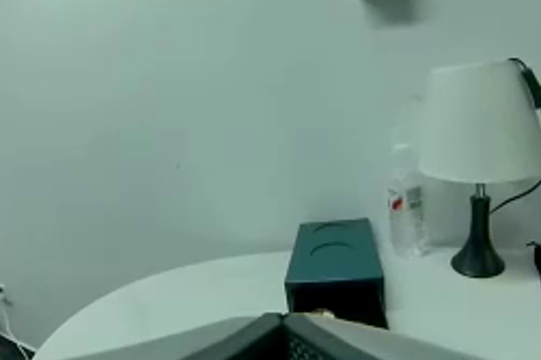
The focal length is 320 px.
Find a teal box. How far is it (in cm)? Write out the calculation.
Location: (337, 268)
Edge pixels: (287, 272), (382, 272)
Span in pixels = 382 - 287 = 95 px
Physical span ≈ 14.7 cm
Depth = focal length · physical span / span in pixels = 320 · 14.7 / 95 = 49.5 cm
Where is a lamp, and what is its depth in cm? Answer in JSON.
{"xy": [479, 136], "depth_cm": 41.8}
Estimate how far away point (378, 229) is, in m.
0.668
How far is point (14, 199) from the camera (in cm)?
104.2
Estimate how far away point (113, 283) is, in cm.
93.7
